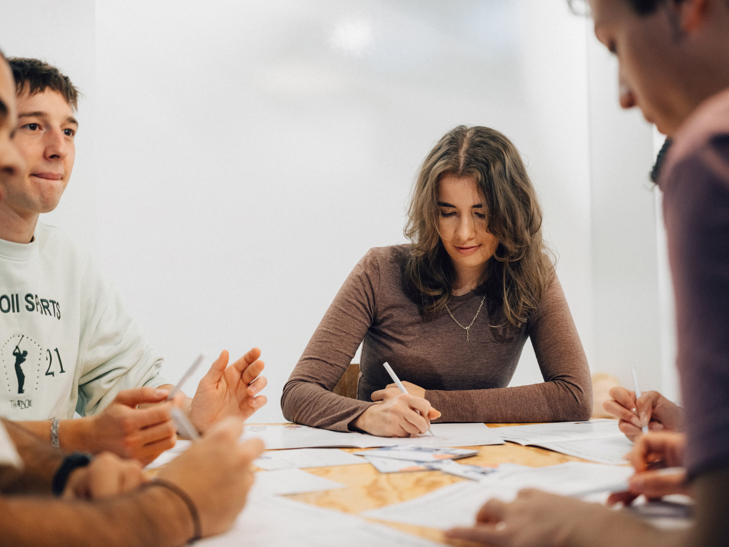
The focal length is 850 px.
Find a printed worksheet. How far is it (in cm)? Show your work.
Pixel: (501, 488)
Endpoints: (361, 514), (630, 468)
Span in the image = √((630 − 361)² + (514 − 468)²) = 273 px
True span ≈ 29.4 cm
Distance from the camera = focal length × true span / span in the image = 850 × 29.4 / 273 = 91.5 cm
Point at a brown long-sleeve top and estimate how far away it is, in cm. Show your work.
Pixel: (436, 354)
Endpoints: (307, 345), (587, 368)
Span in the image = √((587 − 307)² + (368 − 345)²) = 281 px
True span ≈ 50.4 cm
Distance from the camera = focal length × true span / span in the image = 850 × 50.4 / 281 = 152.5 cm
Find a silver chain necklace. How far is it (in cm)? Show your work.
Pixel: (472, 320)
Endpoints: (456, 324), (485, 299)
Span in the image = √((485 − 456)² + (324 − 299)²) = 38 px
True span ≈ 7.0 cm
Distance from the camera = focal length × true span / span in the image = 850 × 7.0 / 38 = 156.6 cm
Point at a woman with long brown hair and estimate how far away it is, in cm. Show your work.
Pixel: (450, 309)
Endpoints: (371, 432), (528, 178)
Span in the image = √((528 − 371)² + (432 − 178)²) = 299 px
True span ≈ 53.9 cm
Distance from the camera = focal length × true span / span in the image = 850 × 53.9 / 299 = 153.2 cm
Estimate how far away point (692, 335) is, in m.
0.679
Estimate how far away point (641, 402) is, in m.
1.169
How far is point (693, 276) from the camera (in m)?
0.679
